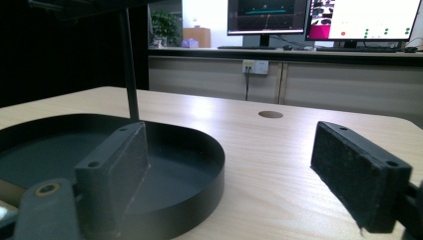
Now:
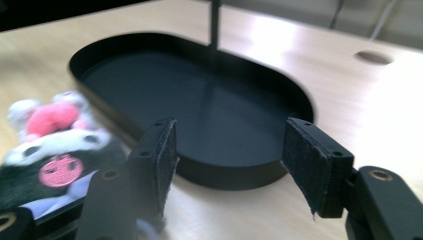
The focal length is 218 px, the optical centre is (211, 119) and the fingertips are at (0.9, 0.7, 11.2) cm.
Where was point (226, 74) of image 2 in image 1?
[150, 141]
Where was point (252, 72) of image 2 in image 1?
[172, 135]
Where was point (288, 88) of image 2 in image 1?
[203, 142]
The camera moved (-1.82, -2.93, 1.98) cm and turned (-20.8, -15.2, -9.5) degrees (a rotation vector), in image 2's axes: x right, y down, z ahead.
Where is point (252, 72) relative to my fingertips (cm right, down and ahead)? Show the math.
Match in image 1: (172, 135)
Lens distortion: small
Corrected for the turn = (172, 135) rotated by (20.8, 15.2, 9.5) degrees = (235, 52)
Disparity in y = 52 - 72 = -20 px
Pixels from centre = 52 - 119 = -67 px
Depth = (focal length × move down - pixels from centre × move ahead) / disparity = (218 × (-2.93) - (-67) × 1.98) / (-20) = (-638.74 - (-132.66)) / (-20) = -506.08 / (-20) = 25.3 cm
Right of the camera = (x - centre x) × depth / focal length = (252 - 211) × 25.3 / 218 = 4.8 cm
Down from the camera = (y - centre y) × depth / focal length = (72 - 119) × 25.3 / 218 = -5.5 cm
Offset = (right, down, depth) - fingertips = (4.8, -5.5, 25.3) - (0.9, 0.7, 11.2) = (3.9, -6.2, 14.1) cm
Would closing now pinch that exact spot? no
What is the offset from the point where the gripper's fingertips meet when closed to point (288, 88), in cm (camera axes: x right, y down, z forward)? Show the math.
Match in image 1: (203, 142)
Lens distortion: small
Corrected for the turn = (203, 142) rotated by (20.8, 15.2, 9.5) degrees = (266, 64)
Disparity in y = 64 - 88 = -24 px
Pixels from centre = 64 - 119 = -55 px
Depth = (focal length × move down - pixels from centre × move ahead) / disparity = (218 × (-2.93) - (-55) × 1.98) / (-24) = (-638.74 - (-108.9)) / (-24) = -529.84 / (-24) = 22.1 cm
Right of the camera = (x - centre x) × depth / focal length = (288 - 211) × 22.1 / 218 = 7.8 cm
Down from the camera = (y - centre y) × depth / focal length = (88 - 119) × 22.1 / 218 = -3.1 cm
Offset = (right, down, depth) - fingertips = (7.8, -3.1, 22.1) - (0.9, 0.7, 11.2) = (6.9, -3.8, 10.9) cm
Would closing now pinch that exact spot? no
